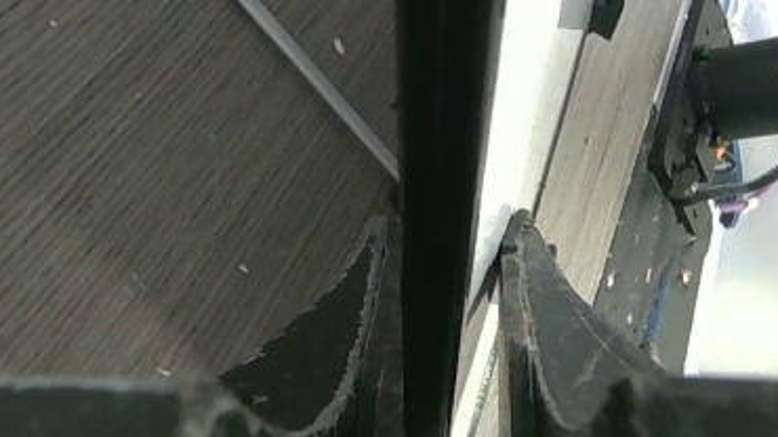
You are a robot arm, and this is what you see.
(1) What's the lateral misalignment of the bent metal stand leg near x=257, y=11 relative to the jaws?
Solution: left 5.6 cm
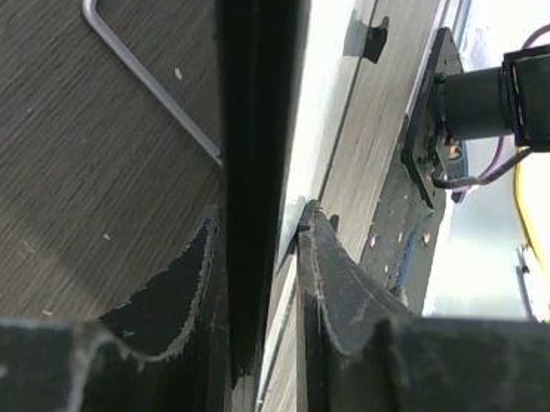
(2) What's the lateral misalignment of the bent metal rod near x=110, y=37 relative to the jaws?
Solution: left 6.0 cm
